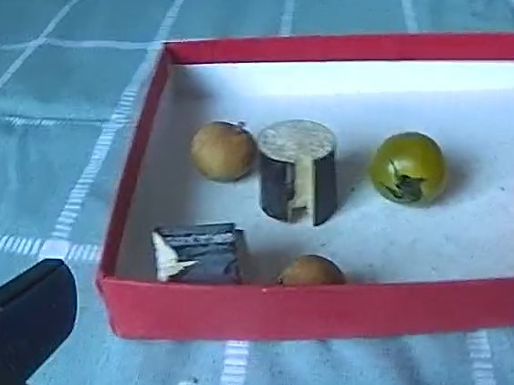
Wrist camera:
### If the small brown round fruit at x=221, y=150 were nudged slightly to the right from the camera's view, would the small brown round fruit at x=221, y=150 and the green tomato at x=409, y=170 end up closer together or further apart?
Closer together.

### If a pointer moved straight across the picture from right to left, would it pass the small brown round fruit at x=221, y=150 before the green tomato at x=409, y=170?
No.

